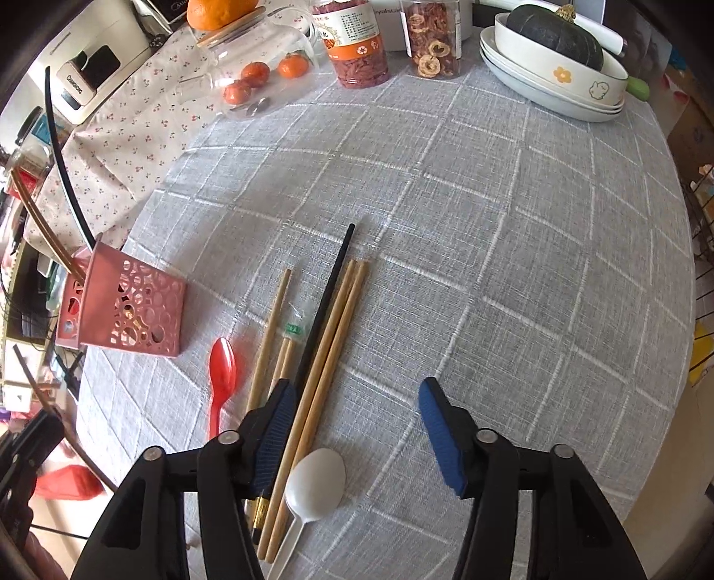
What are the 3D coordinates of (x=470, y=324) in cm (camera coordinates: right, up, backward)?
(6.5, -0.6, -15.2)

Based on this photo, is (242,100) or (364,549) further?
(242,100)

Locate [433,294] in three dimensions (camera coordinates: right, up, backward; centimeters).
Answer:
(4.5, 1.2, -16.1)

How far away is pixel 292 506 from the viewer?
0.14 metres

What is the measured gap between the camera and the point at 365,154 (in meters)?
0.19

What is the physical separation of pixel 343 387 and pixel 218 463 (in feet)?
0.34

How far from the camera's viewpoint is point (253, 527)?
0.15 m

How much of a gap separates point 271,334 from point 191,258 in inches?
4.71

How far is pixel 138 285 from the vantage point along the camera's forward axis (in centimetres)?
15.5

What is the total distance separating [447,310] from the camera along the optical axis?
0.16 metres

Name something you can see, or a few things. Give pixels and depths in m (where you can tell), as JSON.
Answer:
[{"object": "black chopstick", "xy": [328, 294], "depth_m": 0.173}, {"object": "red spoon", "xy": [222, 370], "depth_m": 0.176}, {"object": "squash", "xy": [556, 37]}, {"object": "white spoon", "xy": [314, 483], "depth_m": 0.142}]

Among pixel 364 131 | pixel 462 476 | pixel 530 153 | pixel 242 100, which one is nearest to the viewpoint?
pixel 462 476

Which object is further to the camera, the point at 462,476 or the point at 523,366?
the point at 523,366

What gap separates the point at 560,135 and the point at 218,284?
0.33 metres

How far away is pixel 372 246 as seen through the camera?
6.94 inches

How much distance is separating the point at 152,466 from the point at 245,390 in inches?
4.90

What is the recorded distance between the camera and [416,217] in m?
0.17

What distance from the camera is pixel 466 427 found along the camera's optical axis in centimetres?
8.3
